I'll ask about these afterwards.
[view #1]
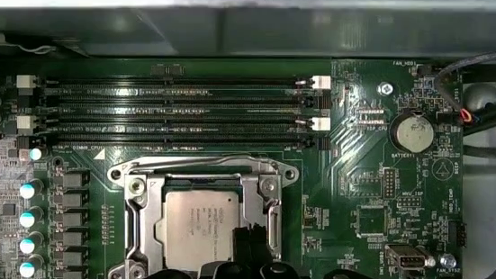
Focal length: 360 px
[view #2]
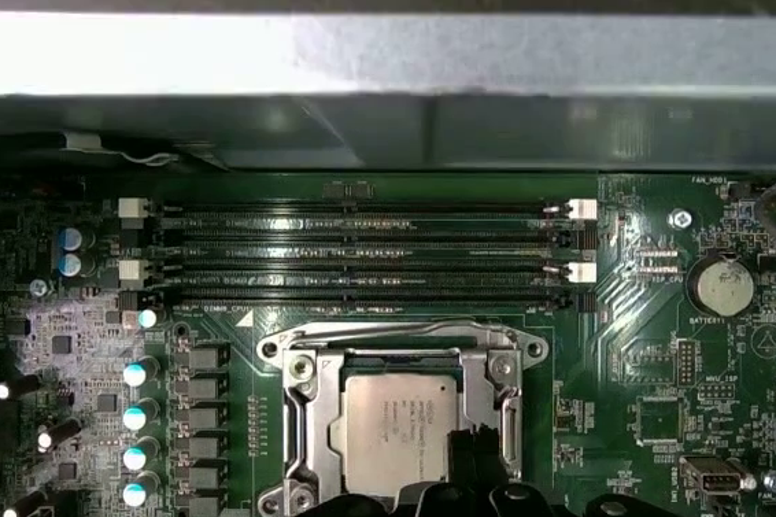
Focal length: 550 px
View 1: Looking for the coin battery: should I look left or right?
Right
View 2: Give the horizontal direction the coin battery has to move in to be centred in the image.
Left
